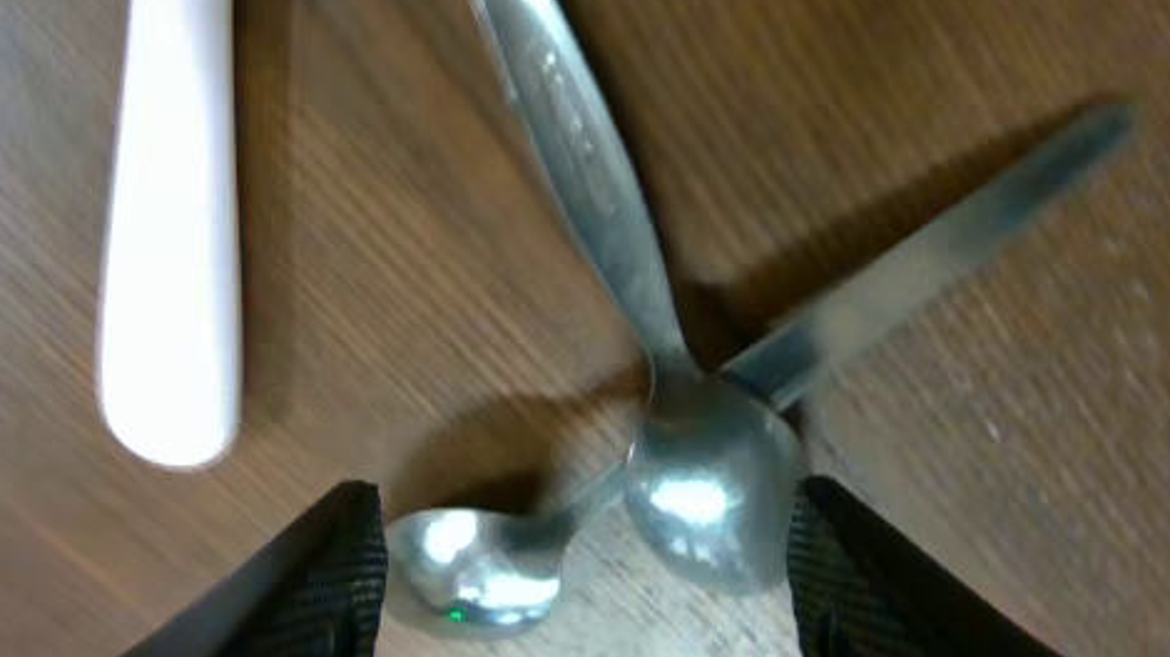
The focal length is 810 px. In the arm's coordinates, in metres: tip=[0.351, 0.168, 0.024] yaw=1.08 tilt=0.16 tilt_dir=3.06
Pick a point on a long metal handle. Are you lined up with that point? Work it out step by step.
Long metal handle: at (553, 95)
Going straight down, the gripper lands at: (600, 390)
Error right in the picture ≈ -0.008 m
Error up in the picture ≈ 0.046 m
Picture right, in the arm's axes = (cos(yaw), sin(yaw)) = (cos(1.08), sin(1.08)) = (0.471, 0.882)
Picture up, in the arm's axes = (-sin(yaw), cos(yaw)) = (-0.882, 0.471)
Move = error right * picture right + error up * picture up = -0.008 * (0.471, 0.882) + 0.046 * (-0.882, 0.471) = (-0.044, 0.015) m
New position = tip + move = (0.351, 0.168) + (-0.044, 0.015) = (0.307, 0.183) m
Distance to move = sqrt((-0.044)^2 + 0.015^2) = 0.046 m
Lined up (within 0.02 m)? 0.046 >= 0.02, so no
